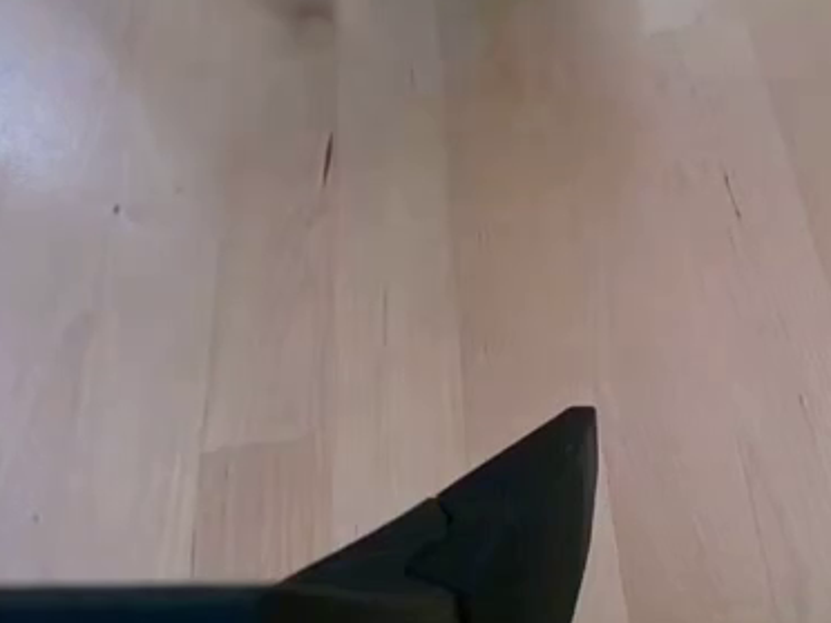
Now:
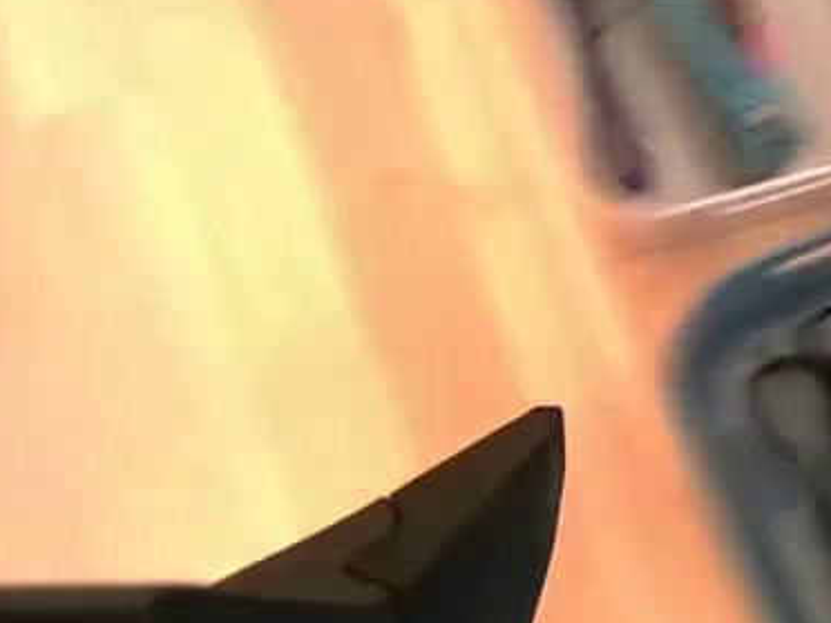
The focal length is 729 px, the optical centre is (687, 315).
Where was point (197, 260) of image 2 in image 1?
[774, 146]
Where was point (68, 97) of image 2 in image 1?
[677, 16]
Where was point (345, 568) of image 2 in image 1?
on the gripper
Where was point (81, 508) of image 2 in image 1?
[648, 334]
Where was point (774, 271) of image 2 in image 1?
out of view
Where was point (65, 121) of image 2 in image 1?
[673, 32]
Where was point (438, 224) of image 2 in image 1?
out of view
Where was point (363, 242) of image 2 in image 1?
out of view
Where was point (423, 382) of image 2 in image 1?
out of view
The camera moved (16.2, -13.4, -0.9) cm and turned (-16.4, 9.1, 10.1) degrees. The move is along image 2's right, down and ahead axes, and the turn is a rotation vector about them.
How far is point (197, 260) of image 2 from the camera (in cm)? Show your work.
In image 1: (774, 146)
Lens distortion: small
Without the rotation = (774, 146) rotated by (16.4, -9.1, -10.1) degrees = (606, -99)
Disparity in x = 606 - 197 = 409 px
Pixels from centre = 606 - 687 = -81 px
Depth = (focal length · move right - pixels from centre · move ahead) / disparity = (729 · 16.2 - (-81) · (-0.9)) / 409 = (11809.8 - 72.9) / 409 = 11736.9 / 409 = 28.7 cm
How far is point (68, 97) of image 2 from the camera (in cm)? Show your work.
In image 1: (677, 16)
Lens distortion: small
Without the rotation = (677, 16) rotated by (16.4, -9.1, -10.1) degrees = (462, -260)
Disparity in x = 462 - 68 = 394 px
Pixels from centre = 462 - 687 = -225 px
Depth = (focal length · move right - pixels from centre · move ahead) / disparity = (729 · 16.2 - (-225) · (-0.9)) / 394 = (11809.8 - 202.5) / 394 = 11607.3 / 394 = 29.5 cm
